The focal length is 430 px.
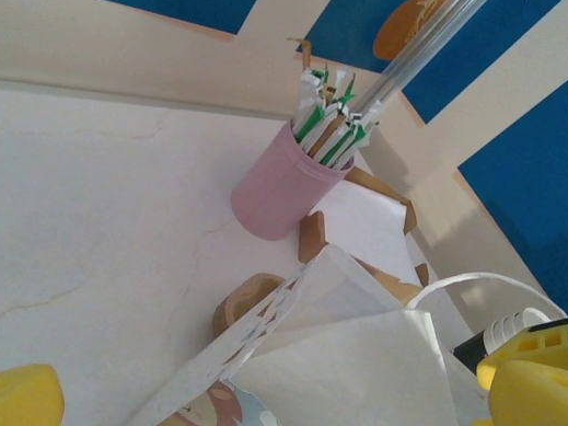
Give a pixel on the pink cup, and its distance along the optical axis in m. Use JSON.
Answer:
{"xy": [284, 187], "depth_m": 0.553}

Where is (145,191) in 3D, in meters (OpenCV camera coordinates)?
(-0.180, -0.028, 0.550)

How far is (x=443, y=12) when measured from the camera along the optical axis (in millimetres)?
824

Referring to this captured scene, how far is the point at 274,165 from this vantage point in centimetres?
54.9

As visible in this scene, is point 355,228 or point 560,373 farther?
point 355,228

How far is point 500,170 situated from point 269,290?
53.5 cm

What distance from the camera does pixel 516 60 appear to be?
2.511 feet

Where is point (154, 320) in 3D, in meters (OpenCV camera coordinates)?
(-0.139, 0.115, 0.454)

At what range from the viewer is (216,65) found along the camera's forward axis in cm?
69.4

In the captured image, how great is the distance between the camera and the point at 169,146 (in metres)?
0.62

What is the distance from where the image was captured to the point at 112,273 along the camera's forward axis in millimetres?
458

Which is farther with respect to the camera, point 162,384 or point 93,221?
point 93,221

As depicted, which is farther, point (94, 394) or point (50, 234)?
point (50, 234)

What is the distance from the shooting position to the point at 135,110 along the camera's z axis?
24.71 inches

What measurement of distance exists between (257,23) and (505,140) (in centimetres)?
47.9

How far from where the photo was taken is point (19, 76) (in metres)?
0.55

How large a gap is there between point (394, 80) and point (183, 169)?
530mm

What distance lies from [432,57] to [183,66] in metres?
0.51
